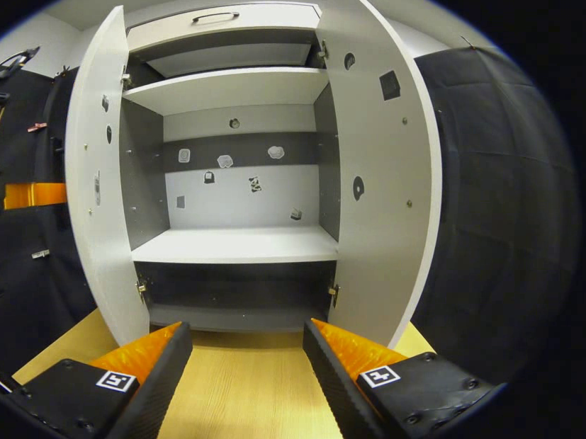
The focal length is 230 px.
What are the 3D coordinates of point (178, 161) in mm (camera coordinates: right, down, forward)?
(-350, -213, 622)

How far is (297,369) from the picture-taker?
0.446 m

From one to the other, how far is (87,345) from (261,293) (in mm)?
576

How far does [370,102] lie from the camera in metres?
0.253

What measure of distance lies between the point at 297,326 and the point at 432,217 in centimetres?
42.9

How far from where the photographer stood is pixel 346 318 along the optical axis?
386 millimetres

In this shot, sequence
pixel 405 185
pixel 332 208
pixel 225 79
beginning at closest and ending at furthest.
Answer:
pixel 405 185 < pixel 225 79 < pixel 332 208

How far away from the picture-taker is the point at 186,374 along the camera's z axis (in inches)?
15.22

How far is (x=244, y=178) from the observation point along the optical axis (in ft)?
2.173

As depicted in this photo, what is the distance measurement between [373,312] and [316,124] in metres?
0.582

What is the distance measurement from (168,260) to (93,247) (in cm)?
17.4

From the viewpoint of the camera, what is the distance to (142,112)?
45.0 cm

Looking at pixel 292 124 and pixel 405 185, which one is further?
pixel 292 124

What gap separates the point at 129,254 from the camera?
1.330ft

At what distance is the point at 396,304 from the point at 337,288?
0.221m

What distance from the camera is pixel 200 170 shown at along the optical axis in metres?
0.639

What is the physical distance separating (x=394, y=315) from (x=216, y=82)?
0.580 meters

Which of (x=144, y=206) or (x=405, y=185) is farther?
(x=144, y=206)

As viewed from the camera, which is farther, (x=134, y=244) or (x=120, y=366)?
(x=134, y=244)

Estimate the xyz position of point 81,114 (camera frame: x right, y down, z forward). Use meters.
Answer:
(-0.328, -0.206, 0.206)

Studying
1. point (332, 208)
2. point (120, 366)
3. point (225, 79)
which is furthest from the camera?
point (332, 208)

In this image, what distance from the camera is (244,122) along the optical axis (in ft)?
2.031

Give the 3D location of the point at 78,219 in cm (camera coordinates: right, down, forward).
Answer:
(-33.4, -0.2, 23.9)
